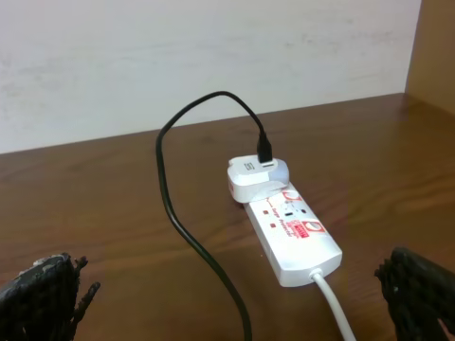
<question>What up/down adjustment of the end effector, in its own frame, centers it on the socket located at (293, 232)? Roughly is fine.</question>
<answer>It's 115 millimeters down in the gripper's frame.</answer>
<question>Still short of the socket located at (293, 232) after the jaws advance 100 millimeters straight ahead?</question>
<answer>Yep.</answer>
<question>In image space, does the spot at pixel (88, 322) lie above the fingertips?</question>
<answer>Nope.</answer>
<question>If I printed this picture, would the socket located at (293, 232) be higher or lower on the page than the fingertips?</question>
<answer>The socket located at (293, 232) is higher in the picture.</answer>
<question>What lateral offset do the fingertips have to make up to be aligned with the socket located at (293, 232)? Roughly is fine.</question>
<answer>Best guess: 69 millimeters right.</answer>
